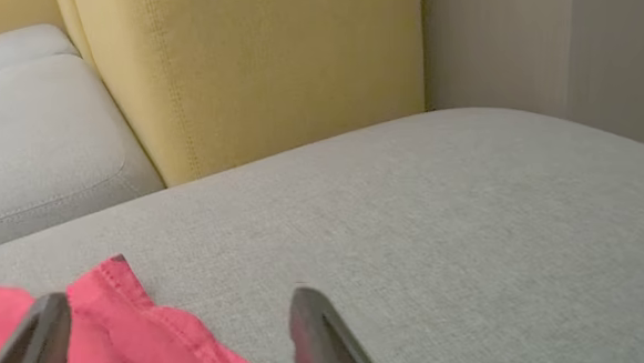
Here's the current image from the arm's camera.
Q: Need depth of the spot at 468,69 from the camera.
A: 652 mm
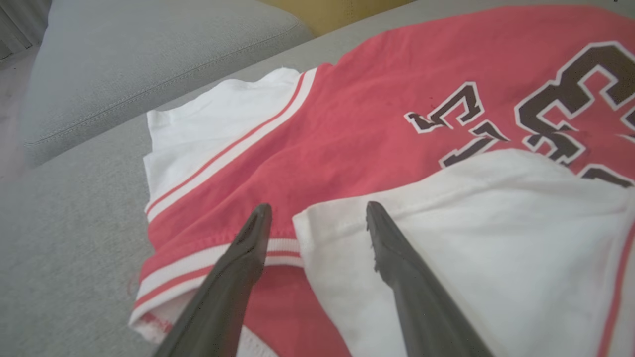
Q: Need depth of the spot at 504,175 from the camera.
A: 105 mm
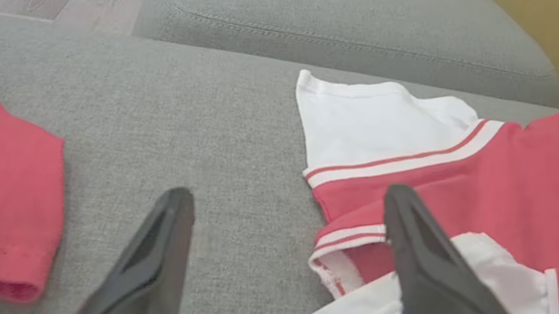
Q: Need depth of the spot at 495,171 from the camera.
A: 288 mm
